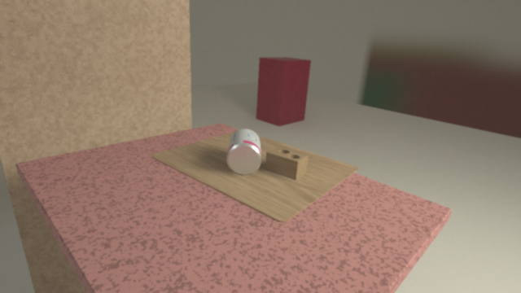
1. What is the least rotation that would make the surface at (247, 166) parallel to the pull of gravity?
0°
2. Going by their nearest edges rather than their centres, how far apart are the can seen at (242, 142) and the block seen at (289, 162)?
0.011 metres
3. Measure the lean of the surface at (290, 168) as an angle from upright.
0°
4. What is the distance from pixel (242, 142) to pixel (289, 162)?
0.108 metres
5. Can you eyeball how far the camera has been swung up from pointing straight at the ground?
70°
